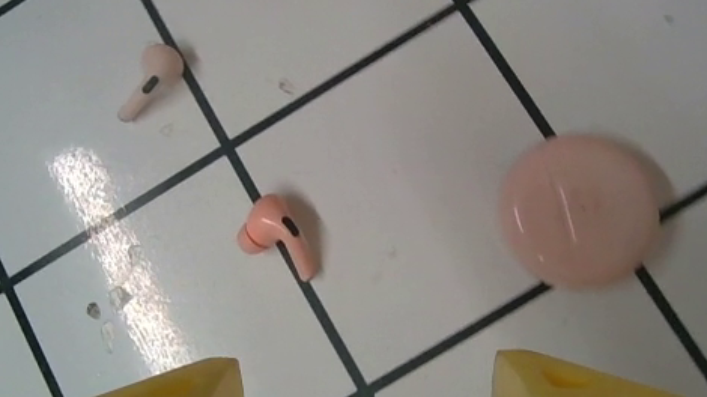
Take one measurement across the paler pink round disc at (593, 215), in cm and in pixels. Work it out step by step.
Real size ≈ 4.9 cm
Edges: (503, 183), (656, 238)
Size in the image = √((656 − 503)² + (238 − 183)²) = 163 px
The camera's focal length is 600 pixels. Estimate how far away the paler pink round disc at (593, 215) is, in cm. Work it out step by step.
Depth = focal length × real size / size in the image = 600 × 4.9 / 163 = 18.0 cm
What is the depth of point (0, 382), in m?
0.220
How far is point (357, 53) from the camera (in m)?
0.218
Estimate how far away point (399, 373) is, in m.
0.202
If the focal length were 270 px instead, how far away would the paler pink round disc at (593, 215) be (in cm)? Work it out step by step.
Depth = focal length × real size / size in the image = 270 × 4.9 / 163 = 8.1 cm
